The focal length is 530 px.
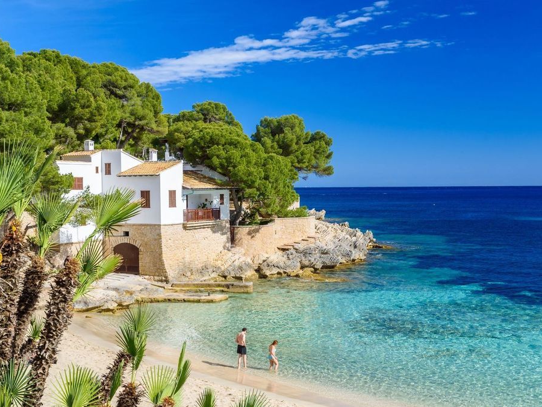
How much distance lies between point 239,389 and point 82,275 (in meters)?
8.92

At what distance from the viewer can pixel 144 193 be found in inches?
1175

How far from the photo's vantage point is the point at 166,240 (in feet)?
98.2

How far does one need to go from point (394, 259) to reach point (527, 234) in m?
31.7

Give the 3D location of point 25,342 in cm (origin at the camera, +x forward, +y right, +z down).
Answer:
(782, -364, 206)

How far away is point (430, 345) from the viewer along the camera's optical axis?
20.5m

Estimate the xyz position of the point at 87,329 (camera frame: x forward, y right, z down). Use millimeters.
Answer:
(20950, -7305, 4995)

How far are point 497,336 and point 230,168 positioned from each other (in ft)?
64.2

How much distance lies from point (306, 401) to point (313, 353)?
14.2 feet

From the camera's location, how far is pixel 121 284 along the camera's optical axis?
2745 cm

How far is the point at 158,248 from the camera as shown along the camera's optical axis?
29.7m

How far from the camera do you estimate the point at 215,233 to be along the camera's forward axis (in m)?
33.5

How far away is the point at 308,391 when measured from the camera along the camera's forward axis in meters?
15.8

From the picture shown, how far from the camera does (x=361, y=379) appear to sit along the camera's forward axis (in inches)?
657

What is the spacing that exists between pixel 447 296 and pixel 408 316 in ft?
19.7

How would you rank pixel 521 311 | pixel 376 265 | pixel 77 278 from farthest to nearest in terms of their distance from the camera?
pixel 376 265 → pixel 521 311 → pixel 77 278

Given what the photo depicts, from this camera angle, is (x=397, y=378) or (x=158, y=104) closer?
(x=397, y=378)

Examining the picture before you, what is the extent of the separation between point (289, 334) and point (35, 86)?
19.8 metres

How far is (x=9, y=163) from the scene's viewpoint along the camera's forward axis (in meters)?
7.00

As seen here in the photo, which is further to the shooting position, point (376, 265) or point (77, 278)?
point (376, 265)

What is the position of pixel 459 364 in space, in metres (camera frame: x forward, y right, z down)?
(18.25, 6.47, 5.53)

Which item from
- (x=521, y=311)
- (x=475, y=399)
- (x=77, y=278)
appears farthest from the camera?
(x=521, y=311)

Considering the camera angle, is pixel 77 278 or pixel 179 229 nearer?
pixel 77 278
